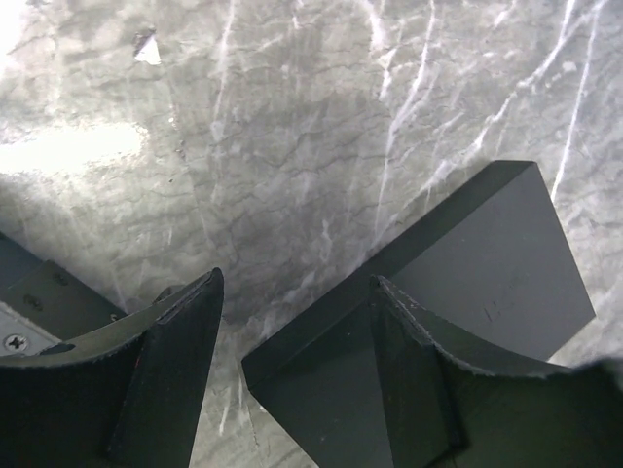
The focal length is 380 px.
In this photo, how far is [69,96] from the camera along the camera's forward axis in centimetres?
13.3

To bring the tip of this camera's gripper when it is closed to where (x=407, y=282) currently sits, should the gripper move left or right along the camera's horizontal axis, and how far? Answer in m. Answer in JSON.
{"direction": "right", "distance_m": 0.048}

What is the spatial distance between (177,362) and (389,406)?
63 millimetres

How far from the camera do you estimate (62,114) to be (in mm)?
133

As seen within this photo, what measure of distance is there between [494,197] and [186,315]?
0.14 metres

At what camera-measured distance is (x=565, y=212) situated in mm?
214

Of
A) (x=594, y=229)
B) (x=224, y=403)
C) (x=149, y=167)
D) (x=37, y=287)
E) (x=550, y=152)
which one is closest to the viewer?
(x=37, y=287)

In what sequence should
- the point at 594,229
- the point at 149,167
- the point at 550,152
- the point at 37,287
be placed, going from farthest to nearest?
the point at 594,229 > the point at 550,152 > the point at 149,167 > the point at 37,287

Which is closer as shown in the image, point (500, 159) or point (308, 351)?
point (308, 351)

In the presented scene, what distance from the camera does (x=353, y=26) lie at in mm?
158

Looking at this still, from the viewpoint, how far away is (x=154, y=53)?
0.453 feet

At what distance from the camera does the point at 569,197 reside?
21.3cm

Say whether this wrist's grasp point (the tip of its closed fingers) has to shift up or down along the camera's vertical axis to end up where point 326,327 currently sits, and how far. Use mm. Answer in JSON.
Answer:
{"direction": "down", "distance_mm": 19}

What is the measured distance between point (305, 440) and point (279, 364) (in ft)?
0.12

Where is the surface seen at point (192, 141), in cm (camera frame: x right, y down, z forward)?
(-4.6, -3.7, 14.8)

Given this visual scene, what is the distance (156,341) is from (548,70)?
0.713 feet

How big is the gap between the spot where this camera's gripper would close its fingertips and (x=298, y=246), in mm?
24

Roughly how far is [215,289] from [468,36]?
0.522 ft

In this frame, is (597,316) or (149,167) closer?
(149,167)

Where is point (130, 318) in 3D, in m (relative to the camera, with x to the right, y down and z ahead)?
(-0.046, 0.021, 0.098)

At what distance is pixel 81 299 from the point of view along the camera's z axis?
13.5cm

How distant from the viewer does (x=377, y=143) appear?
171 millimetres

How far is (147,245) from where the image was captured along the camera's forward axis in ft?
0.49

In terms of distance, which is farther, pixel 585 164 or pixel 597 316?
pixel 597 316

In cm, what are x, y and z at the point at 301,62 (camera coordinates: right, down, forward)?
(-0.4, -7.1, 15.5)

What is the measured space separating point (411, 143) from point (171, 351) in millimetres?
135

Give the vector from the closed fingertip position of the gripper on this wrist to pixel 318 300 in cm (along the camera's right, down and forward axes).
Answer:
(1.0, 1.2, 2.7)
